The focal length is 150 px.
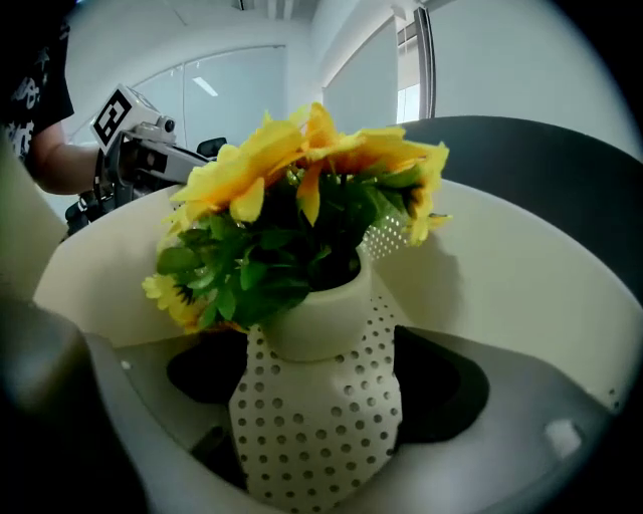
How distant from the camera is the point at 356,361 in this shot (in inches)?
4.48

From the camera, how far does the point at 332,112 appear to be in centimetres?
102.7

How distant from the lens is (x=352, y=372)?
0.105m

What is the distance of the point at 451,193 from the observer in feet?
0.290

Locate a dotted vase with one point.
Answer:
(312,442)

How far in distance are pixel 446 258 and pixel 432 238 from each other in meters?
0.021

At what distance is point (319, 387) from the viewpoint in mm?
97

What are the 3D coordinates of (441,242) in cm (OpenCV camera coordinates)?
(9.9, -1.0, 10.4)

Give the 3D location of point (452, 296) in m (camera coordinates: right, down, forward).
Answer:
(0.106, 0.034, 0.096)

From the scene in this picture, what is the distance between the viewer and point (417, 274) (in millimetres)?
134

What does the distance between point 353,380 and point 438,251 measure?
0.415 ft

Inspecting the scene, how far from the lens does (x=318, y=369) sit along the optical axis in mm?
110

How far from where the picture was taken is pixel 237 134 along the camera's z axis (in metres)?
1.242
